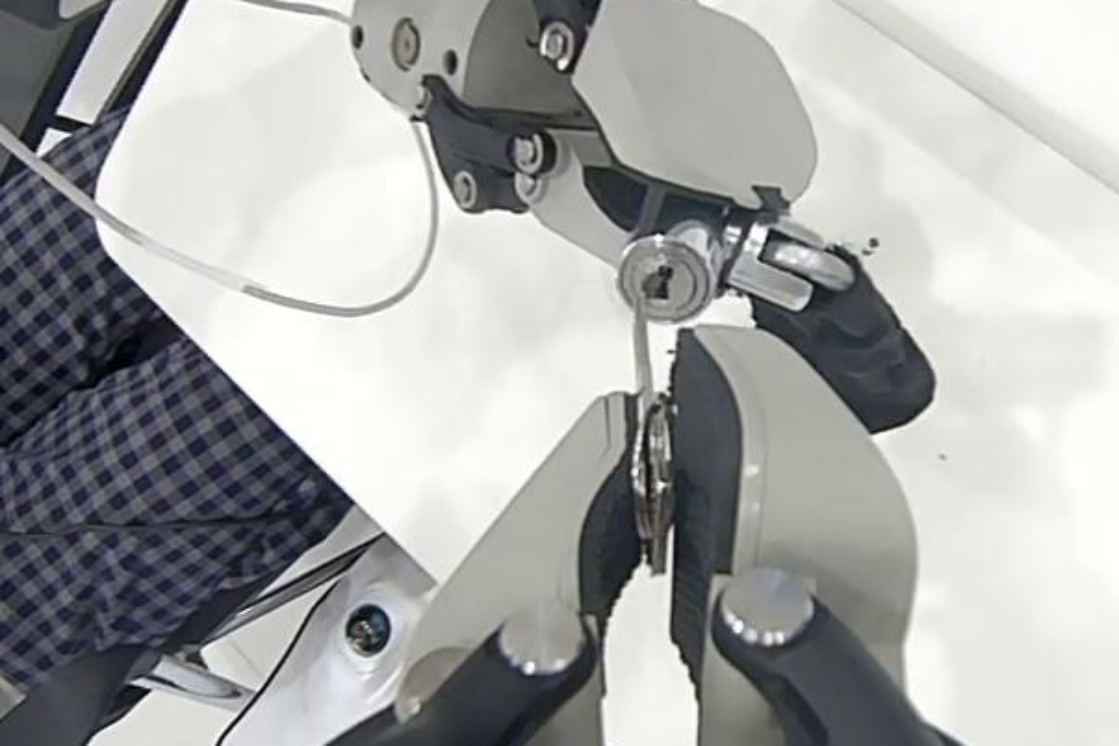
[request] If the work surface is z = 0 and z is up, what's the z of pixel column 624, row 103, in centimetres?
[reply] approx. 28.5 cm
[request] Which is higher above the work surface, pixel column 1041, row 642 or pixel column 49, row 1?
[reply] pixel column 49, row 1
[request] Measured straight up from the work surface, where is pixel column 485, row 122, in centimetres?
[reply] approx. 25.4 cm
